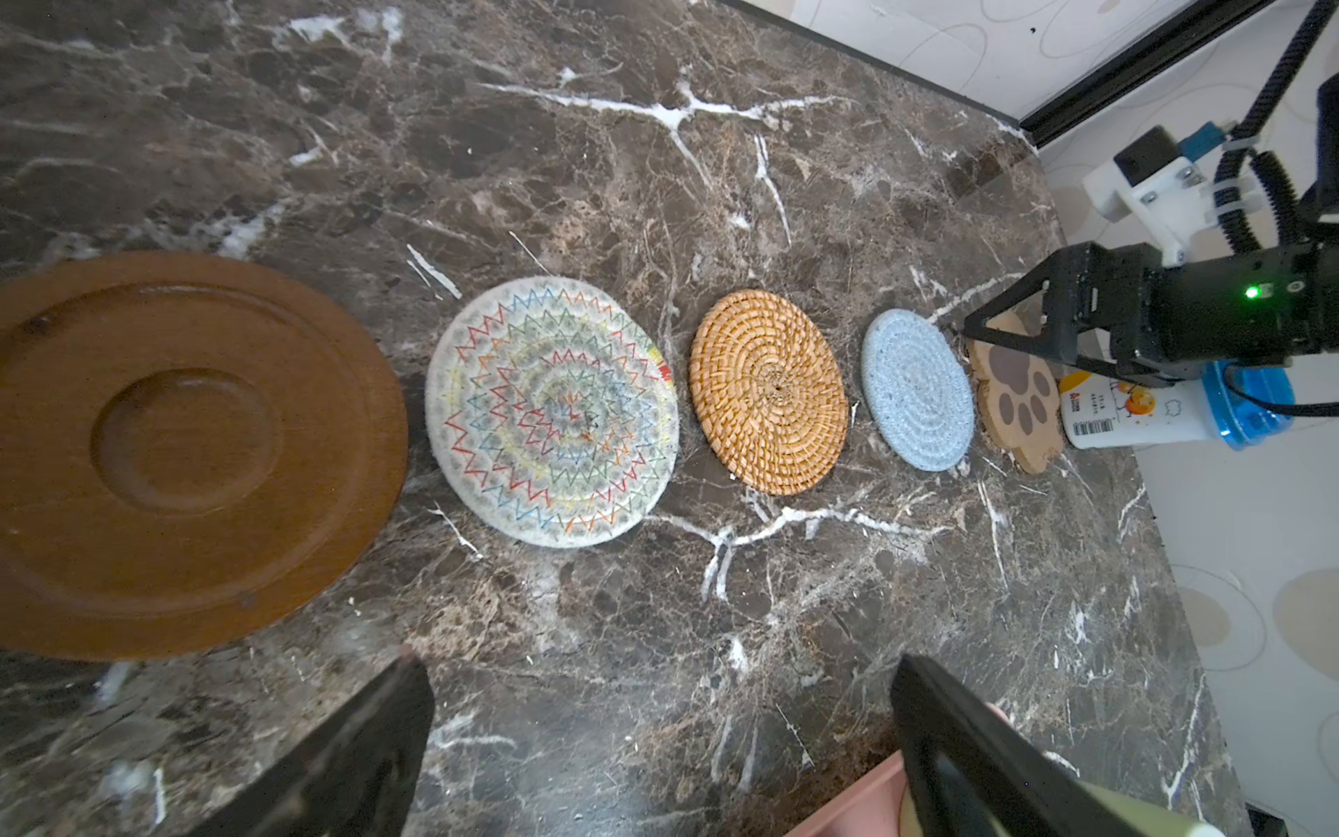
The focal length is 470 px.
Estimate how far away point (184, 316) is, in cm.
14.0
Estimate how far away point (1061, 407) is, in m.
0.41
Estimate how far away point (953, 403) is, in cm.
32.9
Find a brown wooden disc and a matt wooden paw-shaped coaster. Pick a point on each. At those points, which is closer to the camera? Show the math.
Brown wooden disc: at (206, 437), depth ≈ 13.9 cm
Matt wooden paw-shaped coaster: at (1015, 385), depth ≈ 37.5 cm
Comparison: 13.9 < 37.5
Closer to the camera: brown wooden disc
